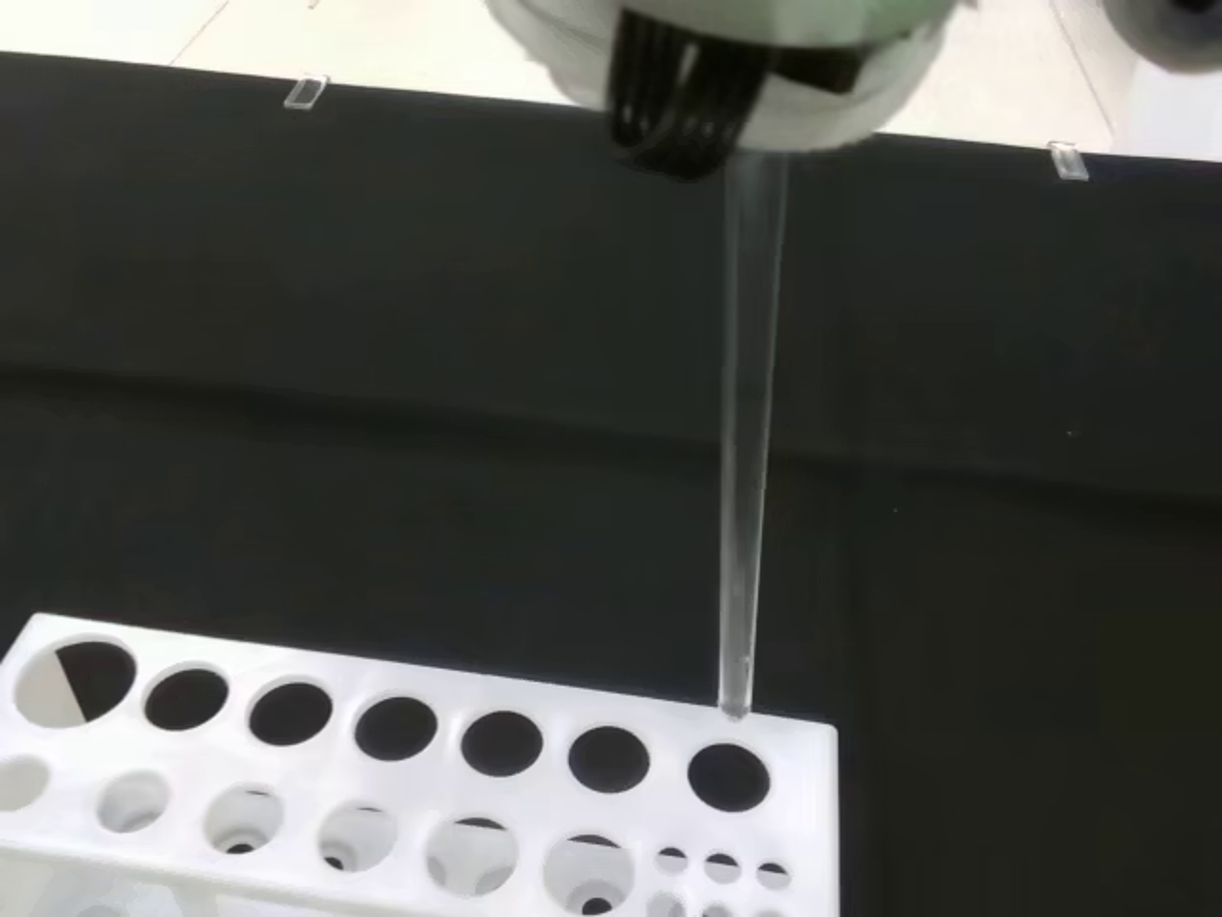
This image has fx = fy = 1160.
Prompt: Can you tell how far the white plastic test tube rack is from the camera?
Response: The depth is 0.298 m.

